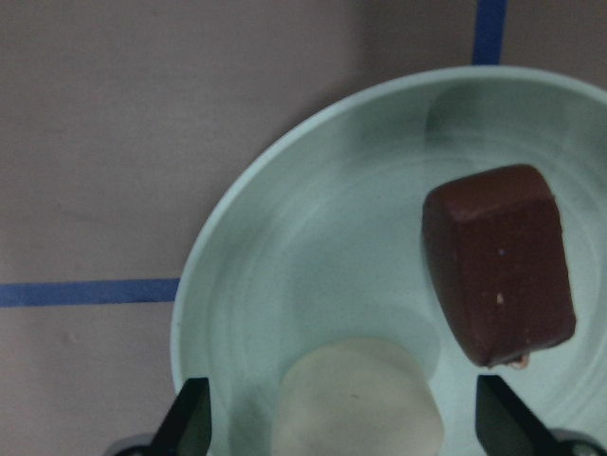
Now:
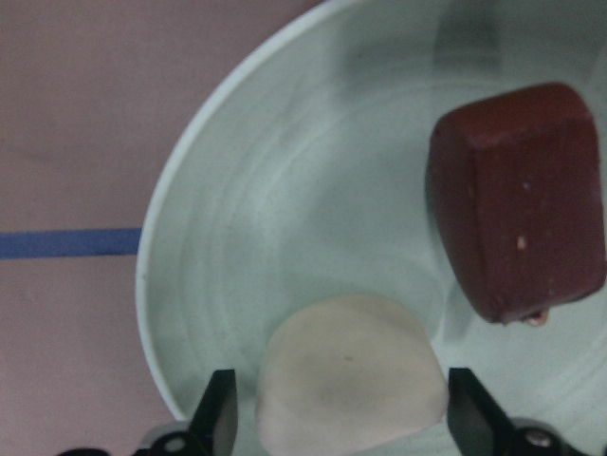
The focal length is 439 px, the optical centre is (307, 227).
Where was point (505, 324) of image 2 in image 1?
[490, 367]
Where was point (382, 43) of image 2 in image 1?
[381, 128]
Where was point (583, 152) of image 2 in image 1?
[548, 225]
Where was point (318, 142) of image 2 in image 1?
[327, 207]
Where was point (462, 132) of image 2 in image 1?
[447, 207]
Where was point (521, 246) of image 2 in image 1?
[499, 301]
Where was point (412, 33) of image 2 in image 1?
[406, 120]
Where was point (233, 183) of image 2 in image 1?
[255, 242]
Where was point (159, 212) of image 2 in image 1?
[194, 269]
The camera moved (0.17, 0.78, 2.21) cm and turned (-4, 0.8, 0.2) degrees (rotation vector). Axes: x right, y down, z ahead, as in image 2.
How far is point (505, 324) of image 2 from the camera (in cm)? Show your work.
Same point in image 1: (490, 367)
Lens distortion: small
With the camera's turn undone = (490, 367) rotated by (4, -0.8, -0.2) degrees = (480, 333)
Disparity in x = 480 - 505 = -25 px
Pixels from centre = 480 - 307 = 173 px
Depth = (focal length × move right - pixels from centre × move ahead) / disparity = (439 × 0.17 - 173 × 2.21) / (-25) = (74.63 - 382.33) / (-25) = -307.7 / (-25) = 12.3 cm
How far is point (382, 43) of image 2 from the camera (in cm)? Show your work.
Same point in image 1: (381, 128)
Lens distortion: small
With the camera's turn undone = (381, 128) rotated by (4, -0.8, -0.2) degrees = (376, 95)
Disparity in y = 95 - 43 = 52 px
Pixels from centre = 95 - 227 = -132 px
Depth = (focal length × move down - pixels from centre × move ahead) / disparity = (439 × 0.78 - (-132) × 2.21) / 52 = (342.42 - (-291.72)) / 52 = 634.14 / 52 = 12.2 cm
